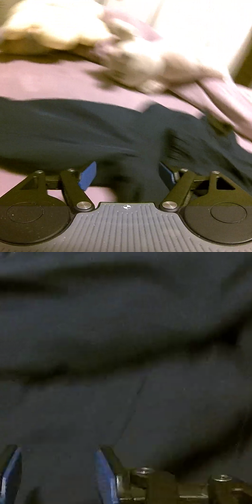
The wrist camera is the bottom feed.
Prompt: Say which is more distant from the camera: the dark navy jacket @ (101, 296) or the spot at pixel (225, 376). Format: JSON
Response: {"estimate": "dark navy jacket @ (101, 296)"}

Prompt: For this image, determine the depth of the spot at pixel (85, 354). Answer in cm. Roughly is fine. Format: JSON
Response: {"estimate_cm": 24}

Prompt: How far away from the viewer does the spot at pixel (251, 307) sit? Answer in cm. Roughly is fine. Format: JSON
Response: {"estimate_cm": 20}

